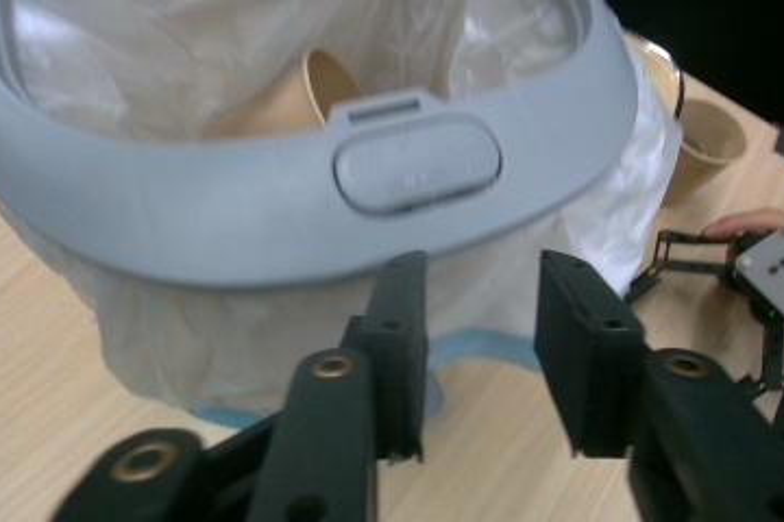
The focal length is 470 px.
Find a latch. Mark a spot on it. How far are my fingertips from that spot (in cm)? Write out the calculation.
Where the fingertips would meet: pixel (478, 292), depth ≈ 11.4 cm
Latch: pixel (417, 164), depth ≈ 11.5 cm
Forward = object depth - fingertip depth = 11.5 - 11.4 = 0.1 cm
Right of the fingertips ≈ -1.5 cm
Down from the fingertips ≈ -3.1 cm
Straight-line distance = √(forward² + right² + down²) = √(0.1² + (-1.5)² + (-3.1)²) = 3.4 cm
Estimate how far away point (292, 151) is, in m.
0.110
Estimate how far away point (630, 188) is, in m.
0.146
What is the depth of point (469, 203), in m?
0.115
